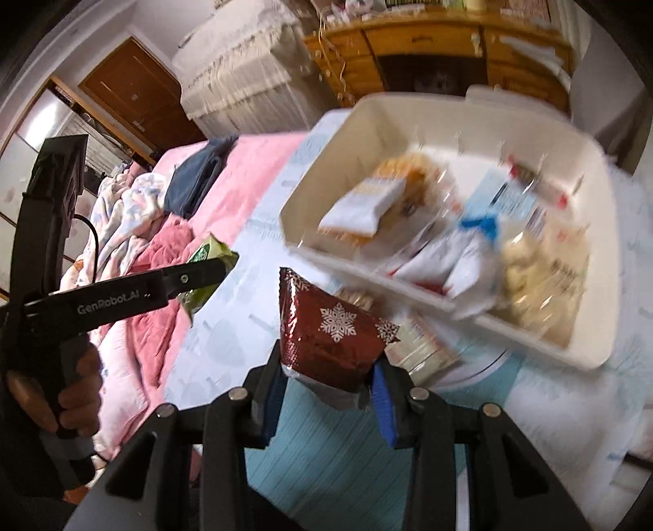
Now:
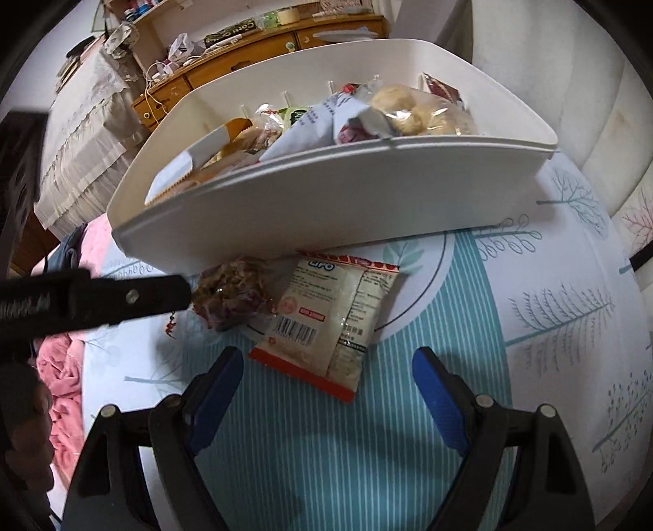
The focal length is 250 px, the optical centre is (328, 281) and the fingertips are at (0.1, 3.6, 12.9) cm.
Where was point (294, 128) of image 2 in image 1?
[426, 257]
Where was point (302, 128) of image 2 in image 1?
[431, 260]
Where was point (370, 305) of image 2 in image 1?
[427, 371]
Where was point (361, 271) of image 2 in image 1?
[434, 350]
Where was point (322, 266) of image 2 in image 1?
[416, 330]
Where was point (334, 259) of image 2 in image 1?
[425, 330]
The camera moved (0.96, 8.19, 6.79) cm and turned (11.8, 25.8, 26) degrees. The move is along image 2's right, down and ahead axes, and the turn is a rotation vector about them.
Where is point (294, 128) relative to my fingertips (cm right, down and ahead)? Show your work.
Match in image 1: (426, 257)
Lens distortion: too large to triangulate
Depth by eye ≈ 11.0 cm
Right of the camera ≈ -1.7 cm
Down from the camera ≈ -7.8 cm
From the fingertips = (right, down, depth) - fingertips = (-1.7, -7.8, 11.0) - (0.1, 3.6, 12.9) = (-1.8, -11.4, -1.9) cm
Is that point where the fingertips would close? no
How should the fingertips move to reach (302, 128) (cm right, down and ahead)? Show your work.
Match in image 1: (431, 260)
Lens distortion: too large to triangulate
Depth by eye ≈ 11.0 cm
Right of the camera ≈ -1.3 cm
Down from the camera ≈ -7.8 cm
From the fingertips = (right, down, depth) - fingertips = (-1.3, -7.8, 11.0) - (0.1, 3.6, 12.9) = (-1.4, -11.4, -1.9) cm
Is that point where the fingertips would close? no
